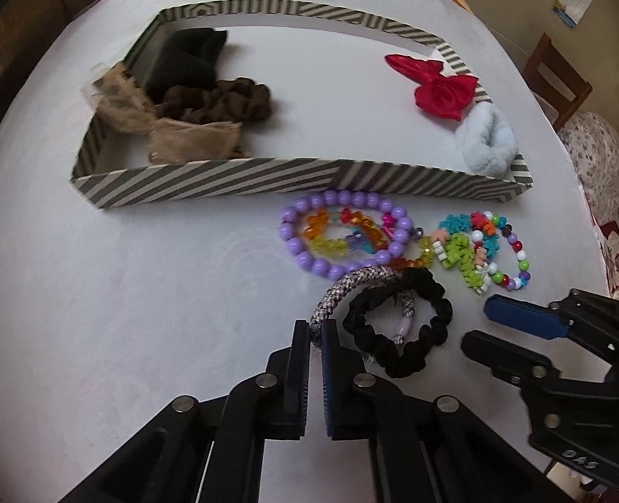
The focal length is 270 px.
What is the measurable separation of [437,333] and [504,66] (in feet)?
1.712

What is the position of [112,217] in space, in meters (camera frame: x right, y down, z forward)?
(-0.119, -0.021, 0.129)

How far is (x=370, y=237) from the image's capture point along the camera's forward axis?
148 mm

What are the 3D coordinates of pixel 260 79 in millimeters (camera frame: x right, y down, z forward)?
(-40, -137, 179)

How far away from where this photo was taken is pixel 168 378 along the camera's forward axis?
0.369 ft

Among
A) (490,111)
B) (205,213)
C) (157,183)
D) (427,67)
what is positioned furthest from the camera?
(427,67)

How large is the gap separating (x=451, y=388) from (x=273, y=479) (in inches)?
4.83

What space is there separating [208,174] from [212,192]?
0.019 m

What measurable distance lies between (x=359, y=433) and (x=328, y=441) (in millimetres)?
74

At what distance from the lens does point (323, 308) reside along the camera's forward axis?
126mm

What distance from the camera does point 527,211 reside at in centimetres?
20.6

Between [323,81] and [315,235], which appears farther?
[323,81]

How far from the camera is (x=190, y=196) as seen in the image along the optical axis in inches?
5.40

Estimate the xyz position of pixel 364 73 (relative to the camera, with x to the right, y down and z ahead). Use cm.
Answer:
(5.0, -16.7, 20.7)

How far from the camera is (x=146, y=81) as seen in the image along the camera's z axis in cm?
12.6

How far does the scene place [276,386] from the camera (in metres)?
0.076

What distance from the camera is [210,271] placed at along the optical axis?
13.3 cm

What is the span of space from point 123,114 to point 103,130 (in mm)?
30

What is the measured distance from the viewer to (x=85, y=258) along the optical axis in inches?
4.66

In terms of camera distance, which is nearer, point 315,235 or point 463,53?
point 315,235

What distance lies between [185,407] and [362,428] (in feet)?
0.171

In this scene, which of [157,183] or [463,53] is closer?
[157,183]

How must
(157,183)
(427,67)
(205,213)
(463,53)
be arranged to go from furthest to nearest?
(463,53) > (427,67) > (205,213) > (157,183)
